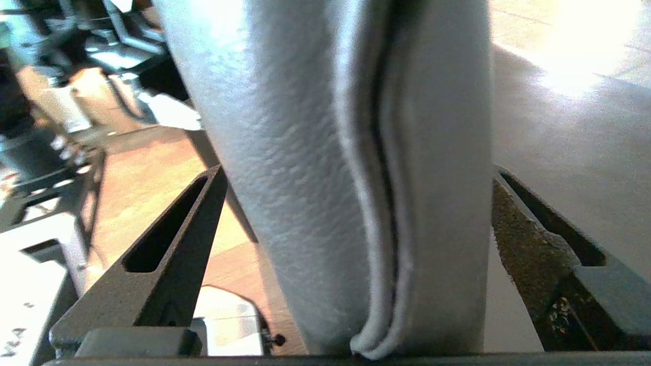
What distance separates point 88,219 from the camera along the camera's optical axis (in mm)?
464

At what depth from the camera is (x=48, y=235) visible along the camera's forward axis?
1.349ft

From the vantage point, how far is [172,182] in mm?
1271

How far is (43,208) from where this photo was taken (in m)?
0.453

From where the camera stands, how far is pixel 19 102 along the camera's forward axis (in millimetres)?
444

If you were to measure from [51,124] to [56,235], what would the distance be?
0.188m

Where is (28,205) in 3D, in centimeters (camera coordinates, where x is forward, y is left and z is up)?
(46.3, 43.3, -2.7)

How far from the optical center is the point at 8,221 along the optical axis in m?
0.437

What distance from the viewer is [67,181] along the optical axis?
493 millimetres

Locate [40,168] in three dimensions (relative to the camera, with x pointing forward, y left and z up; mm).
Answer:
(473, 424, 27)

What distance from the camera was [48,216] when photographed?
434 mm

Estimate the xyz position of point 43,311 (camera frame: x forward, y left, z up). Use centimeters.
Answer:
(35.4, 31.4, -13.7)

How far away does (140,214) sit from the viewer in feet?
3.822
